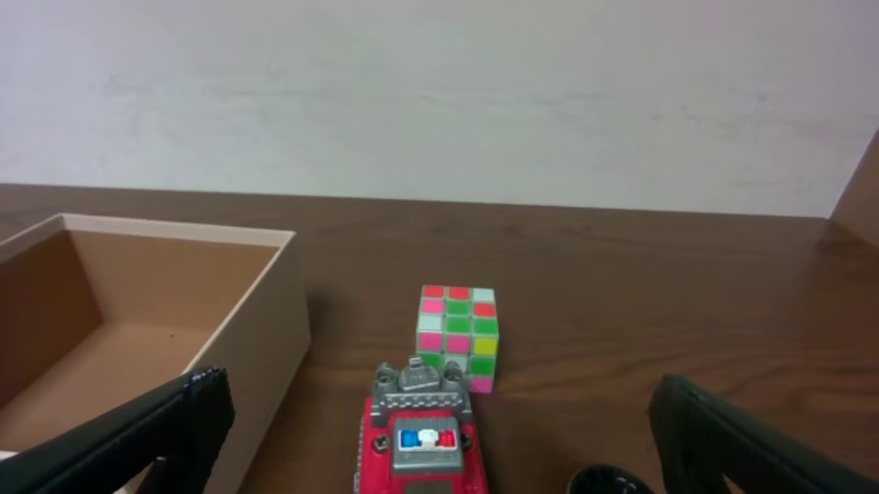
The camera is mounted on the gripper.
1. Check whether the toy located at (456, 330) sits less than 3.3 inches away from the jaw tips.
no
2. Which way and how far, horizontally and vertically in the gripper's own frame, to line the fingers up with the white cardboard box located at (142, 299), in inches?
It's 9.2 inches to the left and 4.5 inches down in the gripper's frame.
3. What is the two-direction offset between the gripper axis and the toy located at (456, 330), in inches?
The in-plane displacement from the gripper axis to the toy located at (456, 330) amounts to 0.5 inches to the right and 4.1 inches down.
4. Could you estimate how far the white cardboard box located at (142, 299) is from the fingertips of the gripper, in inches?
I'd put it at 13.6 inches.
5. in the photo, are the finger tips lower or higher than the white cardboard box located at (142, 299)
The finger tips are lower in the photo.
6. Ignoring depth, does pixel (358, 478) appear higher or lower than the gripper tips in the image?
In the image, pixel (358, 478) appears lower than the gripper tips.
